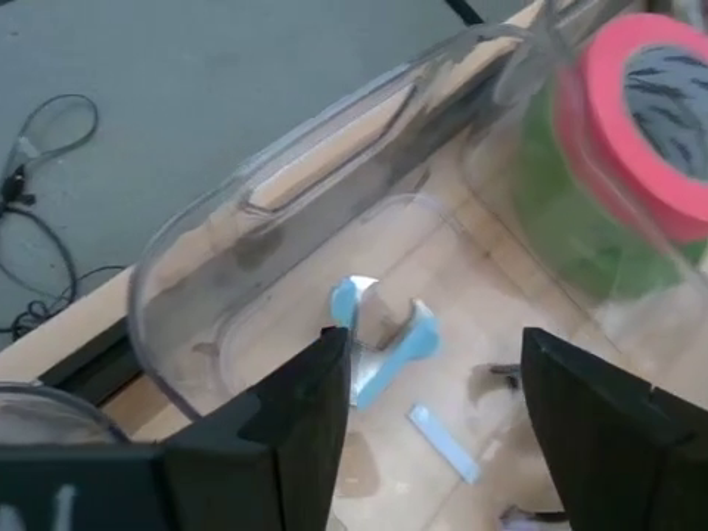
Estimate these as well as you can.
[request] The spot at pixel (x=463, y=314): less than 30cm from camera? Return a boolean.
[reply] True
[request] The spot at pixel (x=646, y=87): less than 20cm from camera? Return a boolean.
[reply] False
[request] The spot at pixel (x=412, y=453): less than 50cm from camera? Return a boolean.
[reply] True
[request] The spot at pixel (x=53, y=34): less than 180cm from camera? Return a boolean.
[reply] True
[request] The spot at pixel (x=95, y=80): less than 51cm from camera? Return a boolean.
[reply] False
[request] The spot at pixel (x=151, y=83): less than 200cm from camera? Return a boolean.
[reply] True
